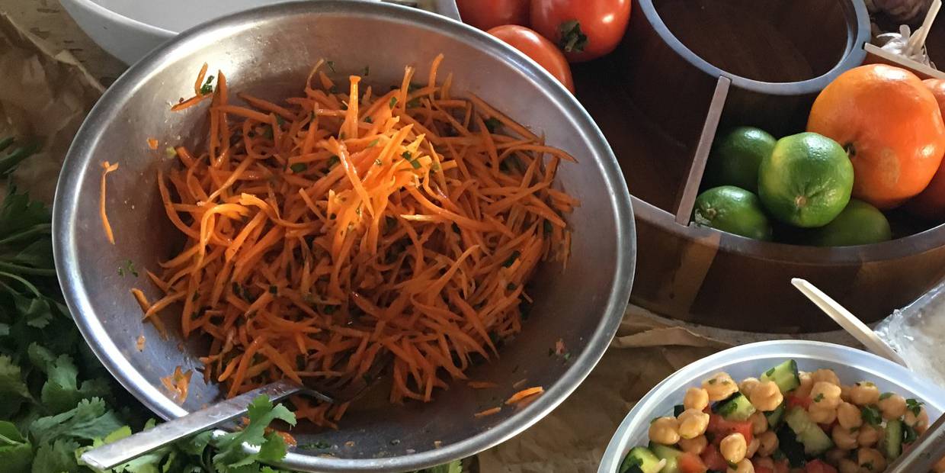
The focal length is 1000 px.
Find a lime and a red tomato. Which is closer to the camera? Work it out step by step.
Lime: pixel (805, 180), depth ≈ 55.5 cm
Red tomato: pixel (536, 51), depth ≈ 61.1 cm
Depths: 55.5 < 61.1
Closer to the camera: lime
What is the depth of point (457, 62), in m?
0.562
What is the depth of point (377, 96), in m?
0.582
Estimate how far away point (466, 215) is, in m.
0.547
